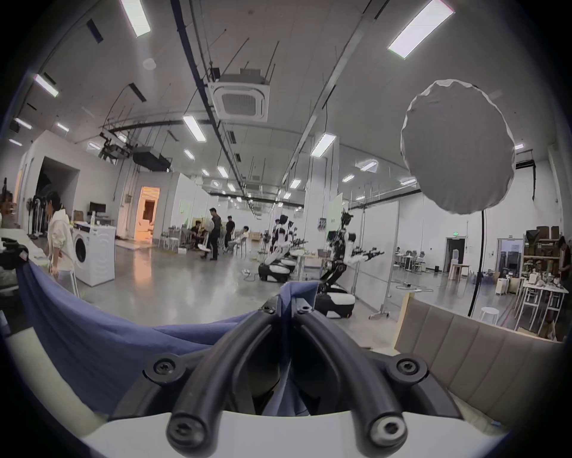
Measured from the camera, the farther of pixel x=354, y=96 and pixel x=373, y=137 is pixel x=373, y=137.
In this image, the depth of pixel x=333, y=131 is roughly 5.67 m.
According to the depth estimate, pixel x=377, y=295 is 2.33 m from the camera.
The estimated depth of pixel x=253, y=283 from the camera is 3.47 m.
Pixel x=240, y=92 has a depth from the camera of 2.14 m.
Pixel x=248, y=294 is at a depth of 2.79 m.
